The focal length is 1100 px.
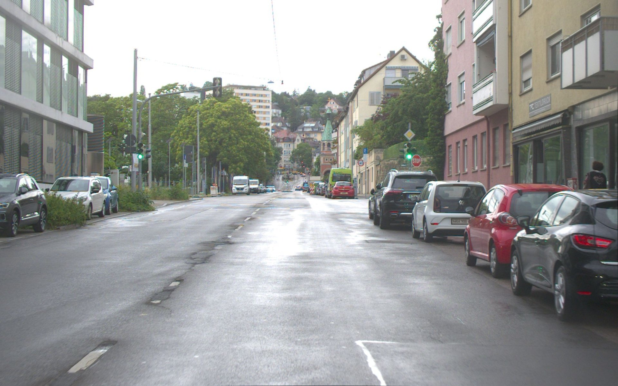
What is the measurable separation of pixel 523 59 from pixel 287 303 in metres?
26.8

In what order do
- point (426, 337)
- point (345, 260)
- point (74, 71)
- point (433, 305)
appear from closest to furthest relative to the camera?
point (426, 337), point (433, 305), point (345, 260), point (74, 71)

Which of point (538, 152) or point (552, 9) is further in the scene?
point (538, 152)

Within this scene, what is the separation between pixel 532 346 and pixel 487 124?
3667 cm

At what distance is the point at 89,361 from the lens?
903 cm

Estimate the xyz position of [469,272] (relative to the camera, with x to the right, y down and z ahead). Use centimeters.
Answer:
(275, 140, 1861)

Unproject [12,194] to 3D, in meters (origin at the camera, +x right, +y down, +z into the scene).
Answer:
(-7.37, 0.13, 27.57)

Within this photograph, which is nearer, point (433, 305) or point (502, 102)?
point (433, 305)

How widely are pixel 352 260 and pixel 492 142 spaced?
26475 millimetres

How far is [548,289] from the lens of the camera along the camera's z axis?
507 inches

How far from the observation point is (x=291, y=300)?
1368 centimetres

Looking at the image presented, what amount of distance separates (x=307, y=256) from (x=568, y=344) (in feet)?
34.9

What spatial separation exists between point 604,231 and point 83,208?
2319 centimetres

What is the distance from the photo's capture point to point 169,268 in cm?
1835

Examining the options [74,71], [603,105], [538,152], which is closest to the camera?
[603,105]

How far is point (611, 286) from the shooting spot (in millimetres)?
11521

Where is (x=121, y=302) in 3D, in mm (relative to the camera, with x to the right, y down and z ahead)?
(-2283, 1387, 13555)

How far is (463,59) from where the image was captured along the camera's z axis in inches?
2100

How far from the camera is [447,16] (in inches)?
2255

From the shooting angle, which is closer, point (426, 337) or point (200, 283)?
point (426, 337)

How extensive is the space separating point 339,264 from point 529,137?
18.8 meters

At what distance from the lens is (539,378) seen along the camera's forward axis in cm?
870

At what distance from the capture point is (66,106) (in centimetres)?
5450
